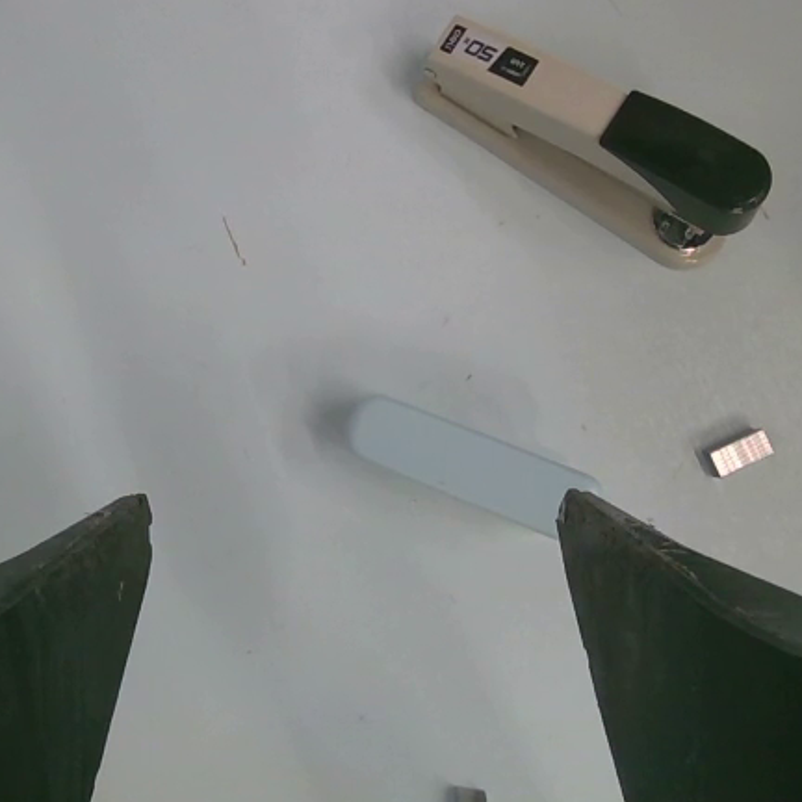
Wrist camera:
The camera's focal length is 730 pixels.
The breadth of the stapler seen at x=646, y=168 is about 5.2 centimeters.
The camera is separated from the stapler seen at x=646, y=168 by 27.2 centimeters.
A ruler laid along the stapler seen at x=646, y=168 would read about 14.5 centimeters.
